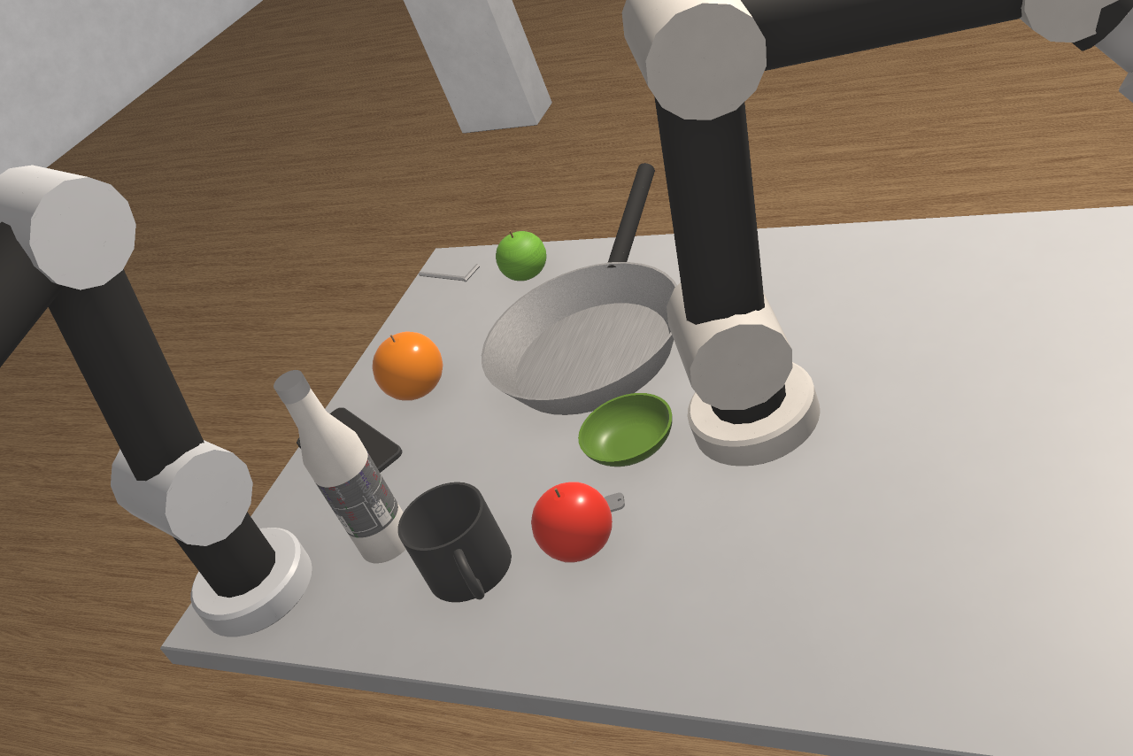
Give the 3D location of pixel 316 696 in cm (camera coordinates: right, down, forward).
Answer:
(-42.2, 53.6, 223.6)

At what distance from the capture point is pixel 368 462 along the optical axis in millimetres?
1328

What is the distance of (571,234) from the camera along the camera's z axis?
3.087 m

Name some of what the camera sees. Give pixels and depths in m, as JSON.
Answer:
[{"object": "bottle", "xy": [343, 472], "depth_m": 1.303}, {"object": "pan", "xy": [586, 328], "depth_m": 1.565}]

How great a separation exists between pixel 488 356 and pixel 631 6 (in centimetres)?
52.8

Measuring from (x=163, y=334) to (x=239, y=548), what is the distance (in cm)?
219.2

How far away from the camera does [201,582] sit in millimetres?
1399

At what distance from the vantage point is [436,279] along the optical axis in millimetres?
1776

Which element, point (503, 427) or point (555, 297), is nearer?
point (503, 427)

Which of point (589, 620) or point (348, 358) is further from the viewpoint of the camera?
point (348, 358)

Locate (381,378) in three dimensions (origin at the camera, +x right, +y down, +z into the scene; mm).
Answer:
(-215, 1, 1542)

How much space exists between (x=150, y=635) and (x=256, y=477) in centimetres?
41.1

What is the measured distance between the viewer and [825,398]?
1.339m

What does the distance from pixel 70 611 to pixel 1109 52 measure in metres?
2.203

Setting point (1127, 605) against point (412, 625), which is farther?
point (412, 625)

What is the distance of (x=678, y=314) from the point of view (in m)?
1.278

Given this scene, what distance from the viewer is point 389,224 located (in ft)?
11.245

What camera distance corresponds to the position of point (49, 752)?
2.353m
